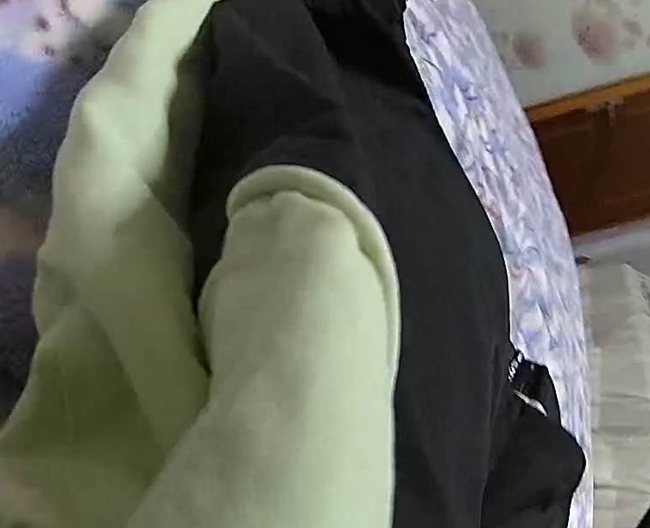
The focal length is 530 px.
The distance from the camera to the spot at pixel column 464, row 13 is 0.94 m.
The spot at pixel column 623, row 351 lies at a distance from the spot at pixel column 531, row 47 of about 1.17 m.
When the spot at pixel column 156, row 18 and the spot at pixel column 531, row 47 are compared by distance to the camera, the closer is the spot at pixel column 156, row 18.
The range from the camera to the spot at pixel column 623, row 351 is 1.63 m.
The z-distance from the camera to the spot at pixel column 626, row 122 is 2.46 m.
